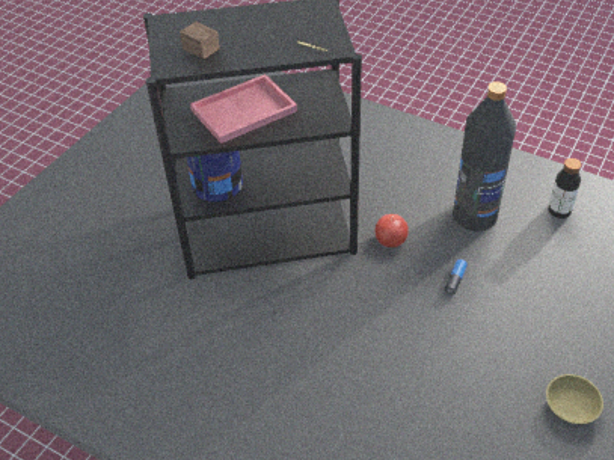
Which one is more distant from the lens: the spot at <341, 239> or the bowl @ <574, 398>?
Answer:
That would be the spot at <341, 239>.
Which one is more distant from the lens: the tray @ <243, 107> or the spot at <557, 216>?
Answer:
That would be the spot at <557, 216>.
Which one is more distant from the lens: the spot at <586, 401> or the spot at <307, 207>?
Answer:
That would be the spot at <307, 207>.
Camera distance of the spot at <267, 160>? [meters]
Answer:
The camera is 1.43 m from the spot at <267, 160>.
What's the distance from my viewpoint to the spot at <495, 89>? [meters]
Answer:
About 1.30 m.
